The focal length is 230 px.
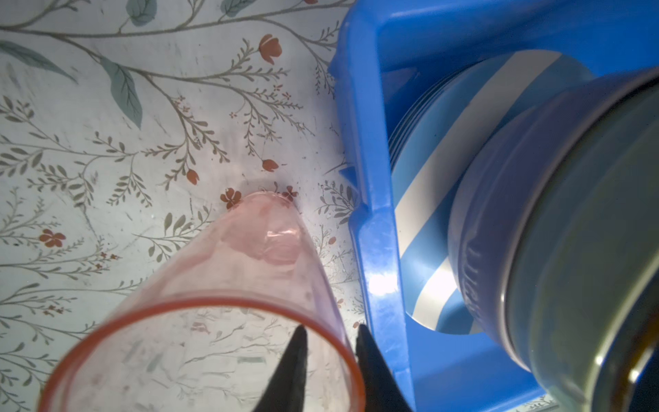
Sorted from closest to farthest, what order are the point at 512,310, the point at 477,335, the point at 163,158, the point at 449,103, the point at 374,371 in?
the point at 374,371 < the point at 512,310 < the point at 449,103 < the point at 163,158 < the point at 477,335

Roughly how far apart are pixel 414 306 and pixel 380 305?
0.08 metres

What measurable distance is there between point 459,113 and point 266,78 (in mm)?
131

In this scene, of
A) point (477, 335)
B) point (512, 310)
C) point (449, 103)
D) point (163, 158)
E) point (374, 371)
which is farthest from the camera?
point (477, 335)

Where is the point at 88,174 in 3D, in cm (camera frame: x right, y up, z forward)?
(-16.8, 2.1, 16.1)

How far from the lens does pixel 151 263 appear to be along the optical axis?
7.35 inches

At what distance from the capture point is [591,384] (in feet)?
0.24

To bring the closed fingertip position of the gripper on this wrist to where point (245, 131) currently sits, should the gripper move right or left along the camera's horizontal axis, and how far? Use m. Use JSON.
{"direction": "left", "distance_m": 0.062}

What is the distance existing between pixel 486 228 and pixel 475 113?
0.266ft

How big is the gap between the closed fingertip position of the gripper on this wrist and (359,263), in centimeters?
3.3

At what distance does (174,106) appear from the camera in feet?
0.52

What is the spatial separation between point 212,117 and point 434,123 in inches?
5.92

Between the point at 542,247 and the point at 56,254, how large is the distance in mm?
296

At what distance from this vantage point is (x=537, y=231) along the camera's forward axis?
89 millimetres

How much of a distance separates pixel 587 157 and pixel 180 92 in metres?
0.21

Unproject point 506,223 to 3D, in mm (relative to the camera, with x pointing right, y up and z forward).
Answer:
(76, -7, 99)

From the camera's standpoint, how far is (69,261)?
6.88 inches

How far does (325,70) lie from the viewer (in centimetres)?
16.9

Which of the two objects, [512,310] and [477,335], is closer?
[512,310]

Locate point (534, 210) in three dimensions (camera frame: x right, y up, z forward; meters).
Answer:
(0.081, -0.001, 0.092)

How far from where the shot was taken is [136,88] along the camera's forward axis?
151mm

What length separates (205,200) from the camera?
0.18m

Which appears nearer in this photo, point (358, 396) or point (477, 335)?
point (358, 396)

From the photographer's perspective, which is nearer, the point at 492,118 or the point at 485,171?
the point at 485,171

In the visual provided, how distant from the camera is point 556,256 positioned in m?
0.08

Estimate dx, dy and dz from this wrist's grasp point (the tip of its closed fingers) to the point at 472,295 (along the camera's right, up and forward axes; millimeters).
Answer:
(77, 6, 30)

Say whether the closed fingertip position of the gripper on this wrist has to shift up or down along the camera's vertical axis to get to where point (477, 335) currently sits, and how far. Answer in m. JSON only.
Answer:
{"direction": "down", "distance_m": 0.056}
